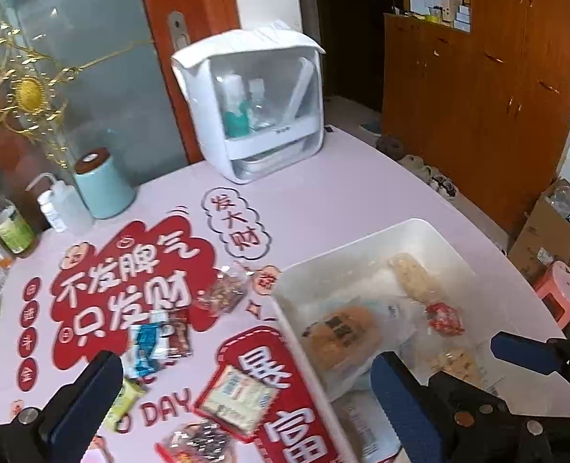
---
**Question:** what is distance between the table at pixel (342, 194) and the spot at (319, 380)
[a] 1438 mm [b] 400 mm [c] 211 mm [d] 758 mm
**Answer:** [b]

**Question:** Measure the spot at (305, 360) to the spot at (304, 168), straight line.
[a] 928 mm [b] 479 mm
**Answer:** [b]

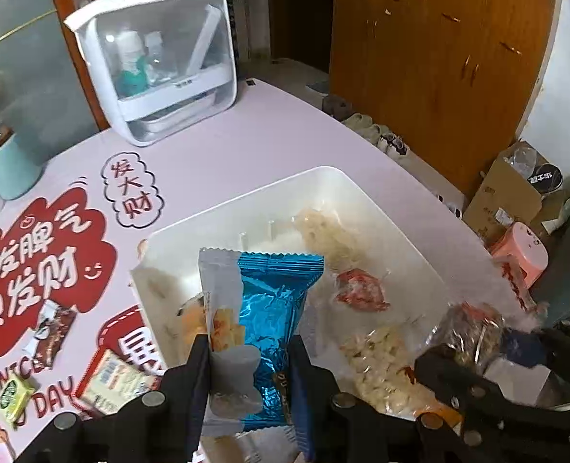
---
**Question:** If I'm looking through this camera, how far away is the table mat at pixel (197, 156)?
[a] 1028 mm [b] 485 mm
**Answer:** [b]

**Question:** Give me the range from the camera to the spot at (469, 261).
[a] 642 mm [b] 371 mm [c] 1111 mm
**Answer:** [b]

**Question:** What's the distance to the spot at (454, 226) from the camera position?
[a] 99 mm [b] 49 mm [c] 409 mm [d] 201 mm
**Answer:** [c]

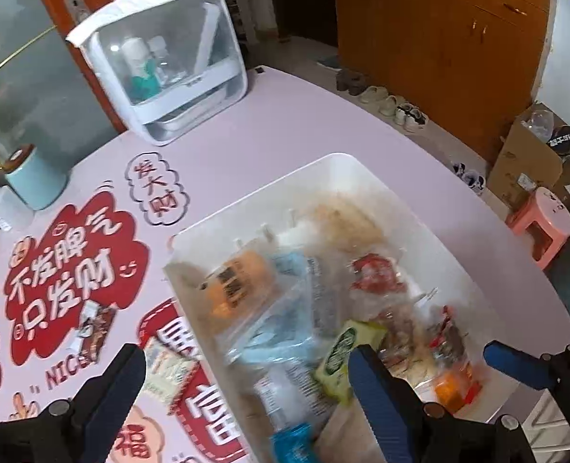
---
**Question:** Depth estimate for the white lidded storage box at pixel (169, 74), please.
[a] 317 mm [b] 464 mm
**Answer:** [b]

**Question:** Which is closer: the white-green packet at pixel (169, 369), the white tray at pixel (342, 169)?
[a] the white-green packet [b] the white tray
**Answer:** [a]

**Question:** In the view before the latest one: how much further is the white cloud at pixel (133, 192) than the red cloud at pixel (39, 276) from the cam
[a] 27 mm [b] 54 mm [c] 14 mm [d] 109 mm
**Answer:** [d]

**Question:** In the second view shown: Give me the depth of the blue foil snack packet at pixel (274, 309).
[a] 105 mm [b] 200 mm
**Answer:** [a]

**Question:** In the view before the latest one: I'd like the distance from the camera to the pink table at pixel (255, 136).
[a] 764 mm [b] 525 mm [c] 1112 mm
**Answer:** [b]

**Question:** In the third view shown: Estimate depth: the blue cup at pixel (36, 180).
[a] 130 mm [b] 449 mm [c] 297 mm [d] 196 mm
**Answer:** [b]

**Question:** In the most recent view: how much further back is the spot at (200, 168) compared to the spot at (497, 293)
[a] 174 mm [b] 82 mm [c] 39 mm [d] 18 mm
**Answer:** [a]

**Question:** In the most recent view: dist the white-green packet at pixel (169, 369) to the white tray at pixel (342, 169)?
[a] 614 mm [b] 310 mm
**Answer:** [b]

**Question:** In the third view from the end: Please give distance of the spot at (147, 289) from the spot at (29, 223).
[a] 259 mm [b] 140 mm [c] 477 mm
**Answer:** [c]

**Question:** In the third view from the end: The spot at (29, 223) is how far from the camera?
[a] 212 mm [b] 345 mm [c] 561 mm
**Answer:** [c]

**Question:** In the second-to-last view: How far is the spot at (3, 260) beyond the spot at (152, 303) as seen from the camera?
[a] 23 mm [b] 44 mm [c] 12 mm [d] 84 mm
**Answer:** [d]

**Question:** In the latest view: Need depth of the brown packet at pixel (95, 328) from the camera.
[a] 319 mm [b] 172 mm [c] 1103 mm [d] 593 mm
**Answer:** [a]

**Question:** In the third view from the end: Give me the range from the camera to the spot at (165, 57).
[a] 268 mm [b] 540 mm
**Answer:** [b]

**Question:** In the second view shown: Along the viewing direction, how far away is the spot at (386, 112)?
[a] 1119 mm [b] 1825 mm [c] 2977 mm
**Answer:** [b]

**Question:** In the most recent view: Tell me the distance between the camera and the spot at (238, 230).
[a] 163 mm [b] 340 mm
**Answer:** [b]

